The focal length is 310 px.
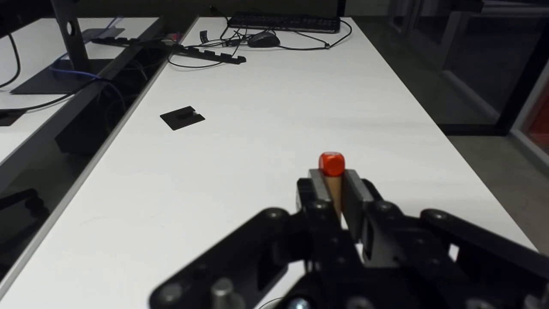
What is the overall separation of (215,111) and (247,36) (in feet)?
1.67

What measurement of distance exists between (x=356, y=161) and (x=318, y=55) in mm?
568

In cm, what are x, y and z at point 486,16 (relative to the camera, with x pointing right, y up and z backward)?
(151.9, 100.2, -226.3)

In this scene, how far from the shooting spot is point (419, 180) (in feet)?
1.81

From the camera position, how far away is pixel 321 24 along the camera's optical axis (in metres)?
1.23

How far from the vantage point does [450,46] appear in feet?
8.50

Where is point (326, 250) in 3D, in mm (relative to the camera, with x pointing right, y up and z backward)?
(16, -29, -96)

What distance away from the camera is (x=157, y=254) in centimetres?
44.2

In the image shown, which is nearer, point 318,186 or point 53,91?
point 318,186

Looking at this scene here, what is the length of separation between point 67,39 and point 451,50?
276.3 cm

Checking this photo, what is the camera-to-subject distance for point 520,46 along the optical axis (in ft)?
6.60

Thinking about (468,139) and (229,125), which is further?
(468,139)

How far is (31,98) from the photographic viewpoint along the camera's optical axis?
0.73m

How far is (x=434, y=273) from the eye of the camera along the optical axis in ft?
0.28

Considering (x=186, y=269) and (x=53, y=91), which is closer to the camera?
(x=186, y=269)

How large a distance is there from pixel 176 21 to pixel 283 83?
817 mm

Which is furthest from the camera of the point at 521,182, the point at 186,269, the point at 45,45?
the point at 521,182

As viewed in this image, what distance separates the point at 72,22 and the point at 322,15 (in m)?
1.04

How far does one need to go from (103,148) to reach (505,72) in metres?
2.45

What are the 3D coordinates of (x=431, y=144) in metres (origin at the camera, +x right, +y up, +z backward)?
(0.314, 0.022, -0.633)

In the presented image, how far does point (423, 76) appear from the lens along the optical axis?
2723 mm

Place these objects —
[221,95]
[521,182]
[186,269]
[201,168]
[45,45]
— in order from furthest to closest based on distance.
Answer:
[521,182]
[45,45]
[221,95]
[201,168]
[186,269]

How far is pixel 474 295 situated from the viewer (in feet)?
0.25
